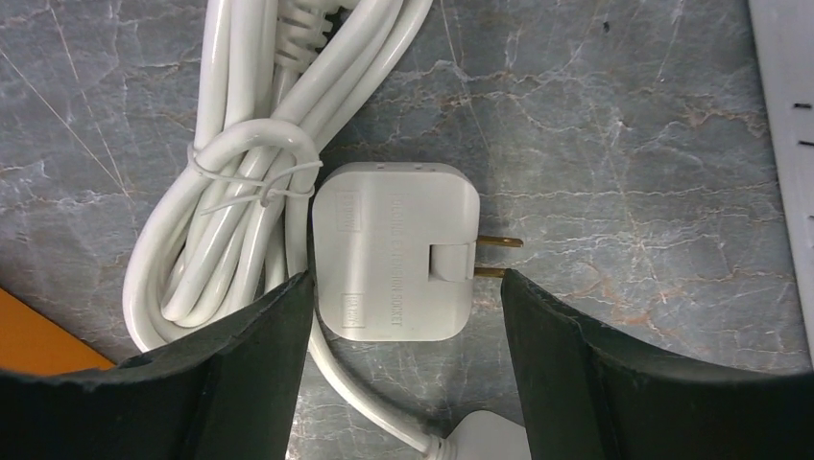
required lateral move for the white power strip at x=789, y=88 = Right
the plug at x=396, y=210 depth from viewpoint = 5.5 in
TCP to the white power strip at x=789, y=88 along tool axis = 1.4 in
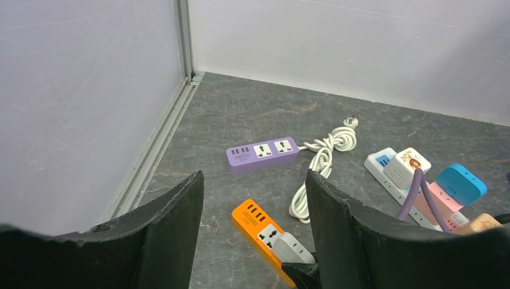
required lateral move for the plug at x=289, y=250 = Right
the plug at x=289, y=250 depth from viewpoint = 14.8 in
